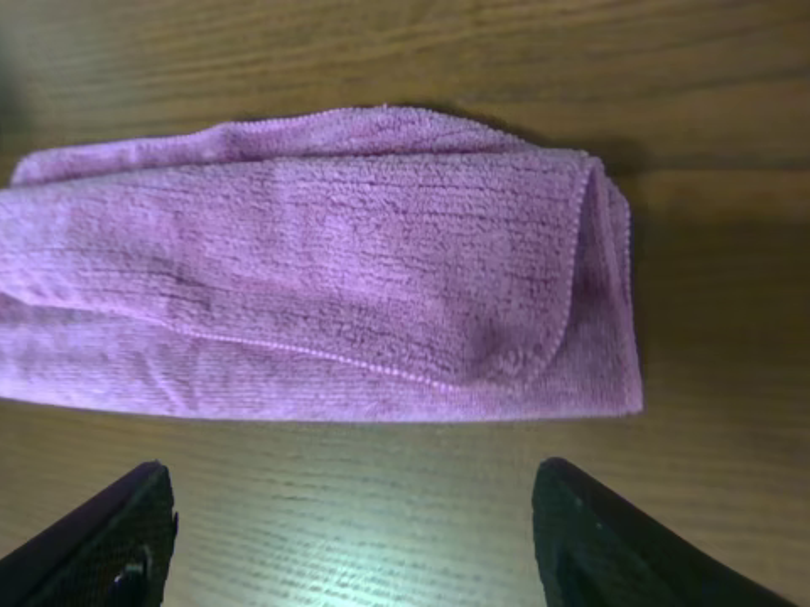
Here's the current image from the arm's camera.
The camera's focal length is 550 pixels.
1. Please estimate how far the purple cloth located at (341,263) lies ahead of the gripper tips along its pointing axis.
~4.2 inches.
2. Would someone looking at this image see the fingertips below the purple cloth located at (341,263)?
Yes.
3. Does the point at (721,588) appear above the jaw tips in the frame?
No.
